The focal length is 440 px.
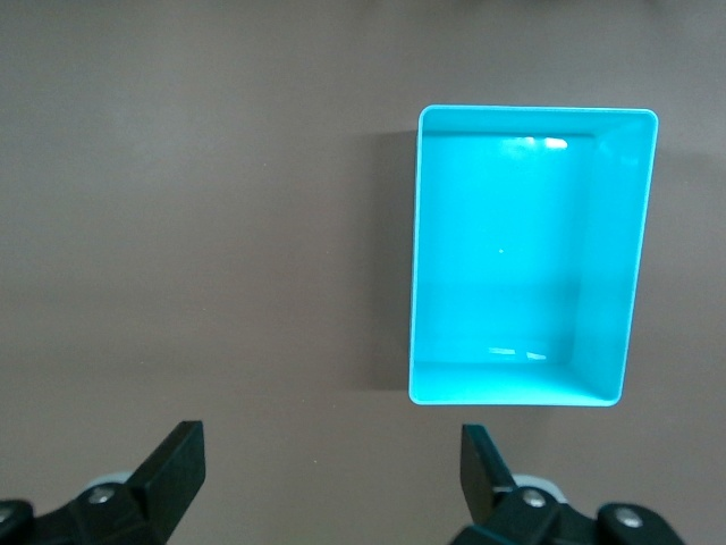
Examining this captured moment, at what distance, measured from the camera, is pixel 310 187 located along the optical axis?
0.546m

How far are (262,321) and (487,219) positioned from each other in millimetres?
318

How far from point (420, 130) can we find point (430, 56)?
0.132 metres

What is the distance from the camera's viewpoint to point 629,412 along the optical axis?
0.599m

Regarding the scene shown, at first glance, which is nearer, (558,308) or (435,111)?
(435,111)

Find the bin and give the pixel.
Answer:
(419, 251)

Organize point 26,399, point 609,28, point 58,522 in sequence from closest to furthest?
1. point 58,522
2. point 609,28
3. point 26,399

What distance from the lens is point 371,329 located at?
1.902 ft

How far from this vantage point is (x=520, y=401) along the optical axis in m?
0.487

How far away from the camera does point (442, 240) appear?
21.89 inches

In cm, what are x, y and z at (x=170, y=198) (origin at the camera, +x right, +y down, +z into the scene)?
(-24.5, -9.6, 54.9)

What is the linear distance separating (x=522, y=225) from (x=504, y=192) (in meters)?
0.048

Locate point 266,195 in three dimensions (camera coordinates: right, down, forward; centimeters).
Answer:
(-12.4, -9.8, 54.8)

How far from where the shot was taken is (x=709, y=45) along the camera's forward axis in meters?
0.513

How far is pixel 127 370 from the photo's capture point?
592mm

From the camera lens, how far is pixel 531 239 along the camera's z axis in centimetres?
55.4

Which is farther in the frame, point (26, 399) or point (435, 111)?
point (26, 399)

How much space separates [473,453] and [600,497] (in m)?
0.639
